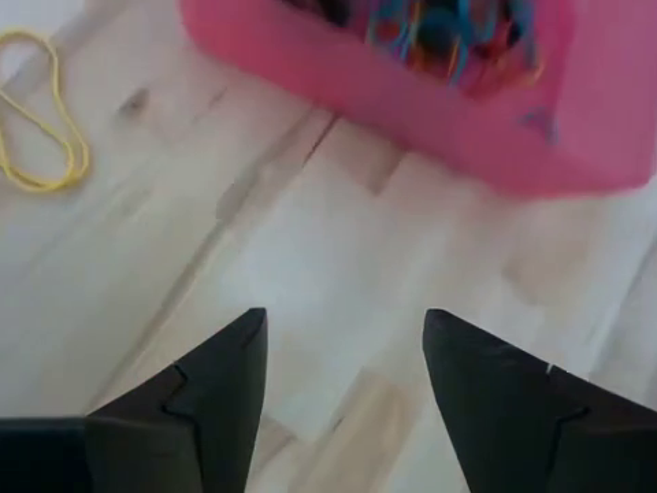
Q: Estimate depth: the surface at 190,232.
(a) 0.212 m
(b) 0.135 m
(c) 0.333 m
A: (a)
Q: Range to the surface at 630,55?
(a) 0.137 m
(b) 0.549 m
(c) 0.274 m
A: (c)
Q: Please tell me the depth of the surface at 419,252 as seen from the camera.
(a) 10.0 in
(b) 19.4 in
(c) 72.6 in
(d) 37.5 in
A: (a)
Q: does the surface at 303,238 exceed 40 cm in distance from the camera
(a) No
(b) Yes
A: (a)
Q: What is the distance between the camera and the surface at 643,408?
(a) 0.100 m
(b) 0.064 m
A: (b)
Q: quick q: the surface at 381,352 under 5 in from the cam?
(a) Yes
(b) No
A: (b)
